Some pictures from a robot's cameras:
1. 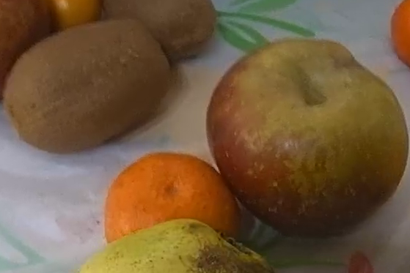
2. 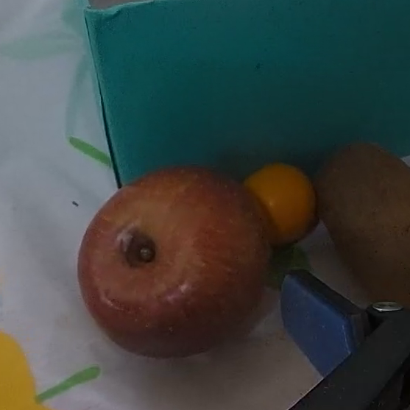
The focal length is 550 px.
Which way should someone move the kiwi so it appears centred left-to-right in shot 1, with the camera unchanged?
right
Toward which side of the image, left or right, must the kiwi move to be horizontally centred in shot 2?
left
